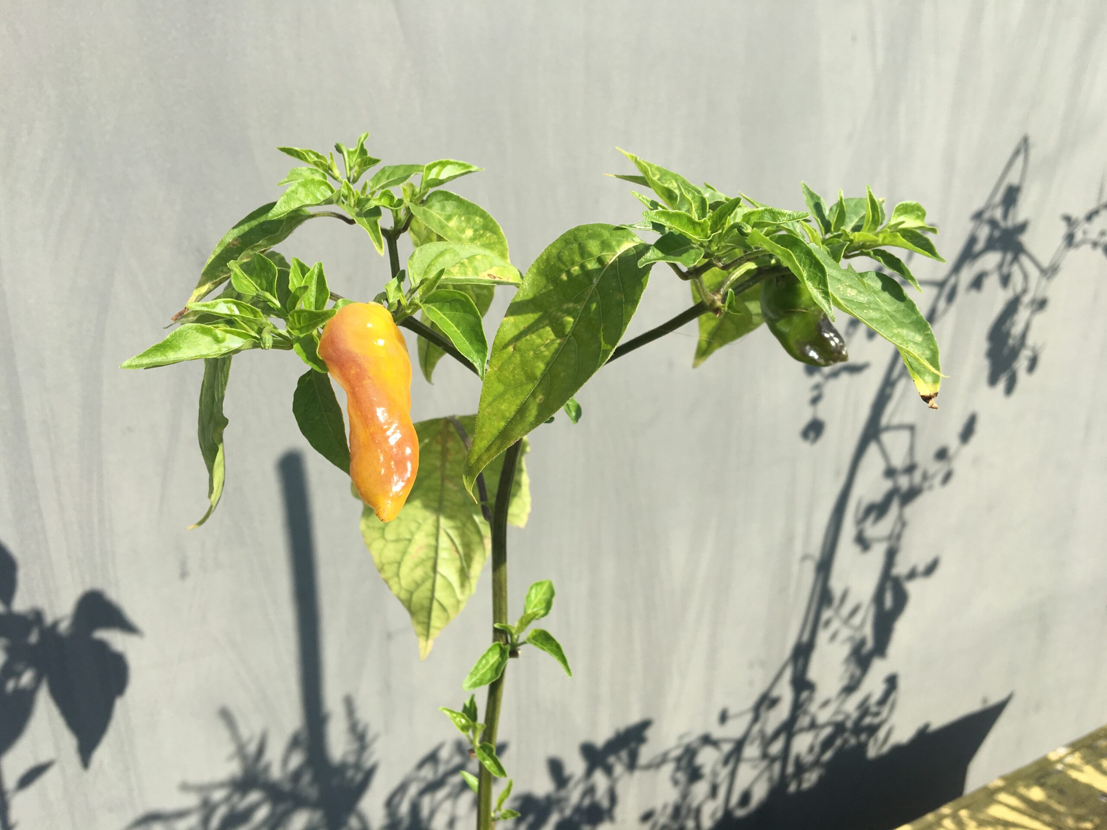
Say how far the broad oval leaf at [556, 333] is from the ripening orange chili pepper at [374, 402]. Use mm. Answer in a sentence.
The 3D distance between the broad oval leaf at [556, 333] and the ripening orange chili pepper at [374, 402] comes to 54 millimeters.

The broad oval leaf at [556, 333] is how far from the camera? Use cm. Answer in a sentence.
From the viewpoint of this photo, the broad oval leaf at [556, 333] is 26.0 centimeters away.

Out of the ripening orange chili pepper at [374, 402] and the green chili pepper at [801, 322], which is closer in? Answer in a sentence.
From the camera's viewpoint, the closer of the ripening orange chili pepper at [374, 402] and the green chili pepper at [801, 322] is the ripening orange chili pepper.

